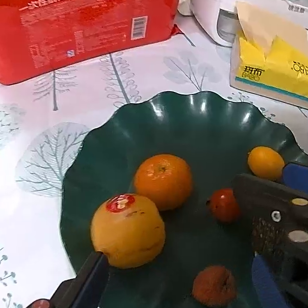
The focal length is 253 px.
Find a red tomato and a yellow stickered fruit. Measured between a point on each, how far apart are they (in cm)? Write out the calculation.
Red tomato: at (224, 205), depth ≈ 19.5 cm
Yellow stickered fruit: at (128, 231), depth ≈ 15.3 cm
Gap in the image plane ≈ 6.9 cm
Depth gap = 19.5 - 15.3 = 4.2 cm
Distance = sqrt(gap in the image plane^2 + depth gap^2) = sqrt(6.9^2 + 4.2^2) = 8.1 cm
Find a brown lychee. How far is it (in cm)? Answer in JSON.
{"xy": [214, 286], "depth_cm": 16.5}
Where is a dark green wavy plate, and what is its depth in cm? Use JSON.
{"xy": [212, 127], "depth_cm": 25.6}
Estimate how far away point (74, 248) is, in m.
0.17
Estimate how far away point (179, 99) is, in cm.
25.1
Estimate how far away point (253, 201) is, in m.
0.12
